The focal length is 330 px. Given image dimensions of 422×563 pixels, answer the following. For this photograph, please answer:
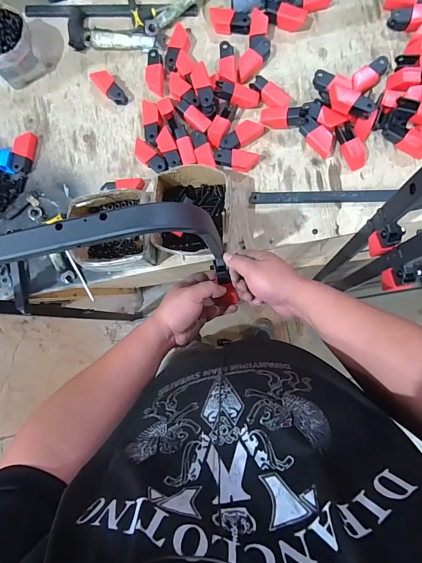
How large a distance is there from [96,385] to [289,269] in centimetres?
28.8

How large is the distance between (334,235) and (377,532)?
20.62 inches

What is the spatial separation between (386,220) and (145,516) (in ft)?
1.581

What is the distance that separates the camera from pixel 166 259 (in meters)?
0.670

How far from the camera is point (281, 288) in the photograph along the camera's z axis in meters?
0.440

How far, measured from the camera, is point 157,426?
31.1 centimetres

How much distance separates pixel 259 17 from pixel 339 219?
438 mm

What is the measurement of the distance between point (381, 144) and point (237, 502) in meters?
0.671

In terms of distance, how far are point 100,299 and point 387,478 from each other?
1.431 meters

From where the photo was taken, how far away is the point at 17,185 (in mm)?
717

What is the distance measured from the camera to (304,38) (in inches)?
26.60

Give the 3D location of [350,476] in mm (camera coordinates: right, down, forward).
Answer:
(97, 135, 227)

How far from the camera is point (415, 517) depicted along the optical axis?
192 mm

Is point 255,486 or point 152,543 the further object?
point 255,486

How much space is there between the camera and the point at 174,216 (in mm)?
381

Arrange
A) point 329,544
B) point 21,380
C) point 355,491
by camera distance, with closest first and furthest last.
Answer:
point 329,544 < point 355,491 < point 21,380

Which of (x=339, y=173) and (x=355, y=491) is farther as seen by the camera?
(x=339, y=173)

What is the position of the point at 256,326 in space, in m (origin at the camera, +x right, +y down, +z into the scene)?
(0.190, 0.190, 1.366)

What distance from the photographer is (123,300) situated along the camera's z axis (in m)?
1.482

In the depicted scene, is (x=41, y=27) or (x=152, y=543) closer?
(x=152, y=543)

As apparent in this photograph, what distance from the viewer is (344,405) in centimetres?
31.2

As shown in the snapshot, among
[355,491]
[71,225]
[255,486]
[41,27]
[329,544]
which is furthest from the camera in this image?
[41,27]

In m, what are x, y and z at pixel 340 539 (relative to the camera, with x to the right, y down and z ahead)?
(0.075, 0.148, 0.188)
